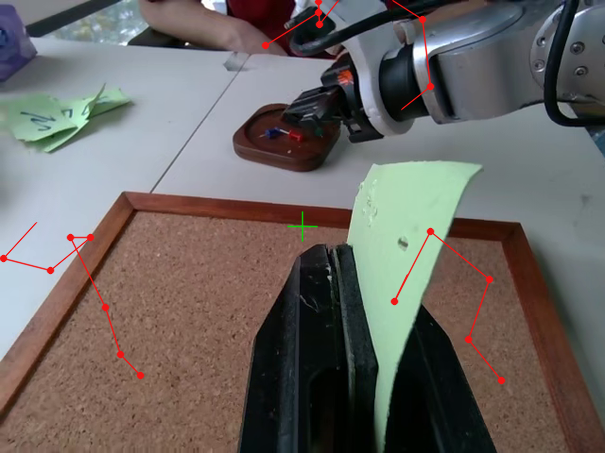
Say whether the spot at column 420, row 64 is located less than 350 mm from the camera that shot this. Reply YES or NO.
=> YES
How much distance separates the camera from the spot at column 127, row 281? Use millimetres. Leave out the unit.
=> 236
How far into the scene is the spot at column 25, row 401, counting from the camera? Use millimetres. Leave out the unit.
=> 183
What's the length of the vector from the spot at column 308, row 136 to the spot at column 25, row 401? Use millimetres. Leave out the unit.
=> 276
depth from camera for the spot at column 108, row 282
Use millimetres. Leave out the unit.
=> 235
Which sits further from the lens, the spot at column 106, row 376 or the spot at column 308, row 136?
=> spot at column 308, row 136
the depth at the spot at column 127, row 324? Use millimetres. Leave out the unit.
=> 213
